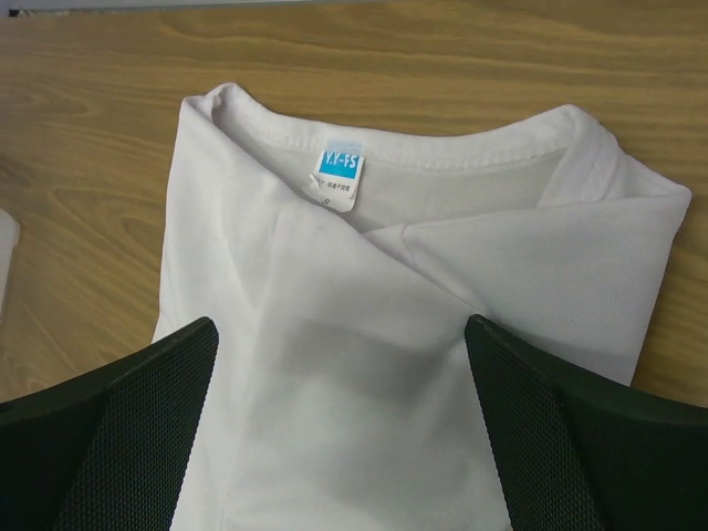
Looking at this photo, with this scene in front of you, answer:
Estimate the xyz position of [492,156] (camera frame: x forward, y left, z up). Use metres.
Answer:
(0.144, -0.045, 0.037)

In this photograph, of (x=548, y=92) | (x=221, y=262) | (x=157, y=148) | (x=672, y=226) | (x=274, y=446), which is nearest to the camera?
(x=672, y=226)

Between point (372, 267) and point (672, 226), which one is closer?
point (672, 226)

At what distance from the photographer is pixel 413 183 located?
0.163 meters

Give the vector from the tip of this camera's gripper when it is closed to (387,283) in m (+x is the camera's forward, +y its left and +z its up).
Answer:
(0.002, -0.017, 0.014)

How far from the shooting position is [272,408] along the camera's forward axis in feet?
0.572

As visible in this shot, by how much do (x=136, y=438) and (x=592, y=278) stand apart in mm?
124

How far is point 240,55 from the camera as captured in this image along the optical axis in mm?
231

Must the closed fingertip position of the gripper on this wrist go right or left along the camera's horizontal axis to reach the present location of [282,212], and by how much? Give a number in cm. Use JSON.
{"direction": "left", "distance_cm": 2.4}

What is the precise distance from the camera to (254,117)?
211 mm

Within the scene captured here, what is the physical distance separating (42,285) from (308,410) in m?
0.320

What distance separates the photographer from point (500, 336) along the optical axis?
0.121 metres

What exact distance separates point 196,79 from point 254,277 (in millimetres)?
140

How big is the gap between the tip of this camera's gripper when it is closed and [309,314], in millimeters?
21

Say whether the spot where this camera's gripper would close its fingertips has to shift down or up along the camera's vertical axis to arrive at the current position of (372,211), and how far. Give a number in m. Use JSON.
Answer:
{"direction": "up", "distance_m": 0.042}

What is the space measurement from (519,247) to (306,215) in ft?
0.260

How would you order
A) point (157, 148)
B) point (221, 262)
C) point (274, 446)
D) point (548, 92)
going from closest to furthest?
point (548, 92)
point (274, 446)
point (221, 262)
point (157, 148)

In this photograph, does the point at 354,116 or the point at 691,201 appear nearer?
the point at 691,201

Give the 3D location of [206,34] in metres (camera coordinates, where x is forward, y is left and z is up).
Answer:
(0.250, 0.088, 0.135)

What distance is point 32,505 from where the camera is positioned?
0.218 ft

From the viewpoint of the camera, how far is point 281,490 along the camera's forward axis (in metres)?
0.171

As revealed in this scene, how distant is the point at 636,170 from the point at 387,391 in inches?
4.07

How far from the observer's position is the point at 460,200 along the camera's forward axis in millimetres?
153

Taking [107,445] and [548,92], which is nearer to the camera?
[107,445]

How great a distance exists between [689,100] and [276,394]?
0.168 metres

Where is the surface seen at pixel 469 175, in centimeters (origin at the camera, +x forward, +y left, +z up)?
(15.0, -3.9, 3.2)

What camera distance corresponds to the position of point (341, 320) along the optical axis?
16.0cm
